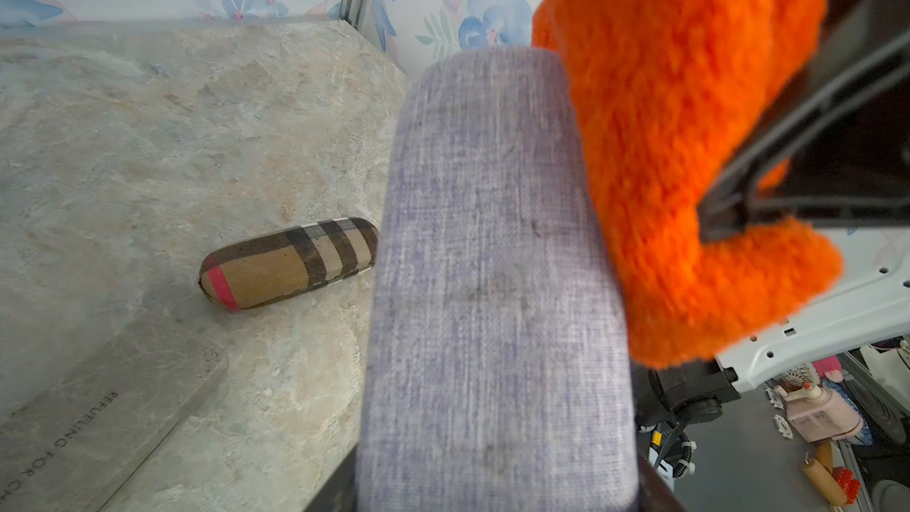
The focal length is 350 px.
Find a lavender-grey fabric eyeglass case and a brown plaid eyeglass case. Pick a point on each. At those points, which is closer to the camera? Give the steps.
Lavender-grey fabric eyeglass case: at (496, 279), depth ≈ 7.3 cm
Brown plaid eyeglass case: at (289, 261), depth ≈ 31.9 cm
Depths: 7.3 < 31.9
Answer: lavender-grey fabric eyeglass case
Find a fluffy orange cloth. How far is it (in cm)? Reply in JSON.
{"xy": [670, 114], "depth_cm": 5.4}
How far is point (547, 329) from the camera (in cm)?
7.1
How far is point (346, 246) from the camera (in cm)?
35.8
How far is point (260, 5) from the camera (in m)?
0.566
